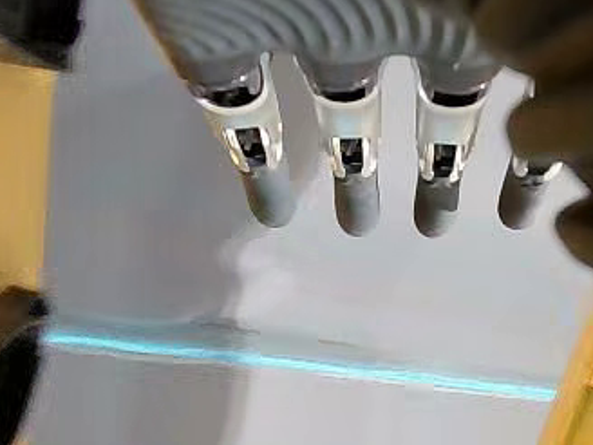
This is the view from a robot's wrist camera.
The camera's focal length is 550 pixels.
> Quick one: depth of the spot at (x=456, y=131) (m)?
0.146 metres
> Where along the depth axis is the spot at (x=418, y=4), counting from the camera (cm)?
8.8 centimetres
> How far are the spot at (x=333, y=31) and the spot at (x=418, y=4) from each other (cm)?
1.9 centimetres
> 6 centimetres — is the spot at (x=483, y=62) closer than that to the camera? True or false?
false
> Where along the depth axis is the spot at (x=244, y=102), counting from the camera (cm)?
14.8 centimetres
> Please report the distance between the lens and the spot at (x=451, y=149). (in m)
0.155 metres
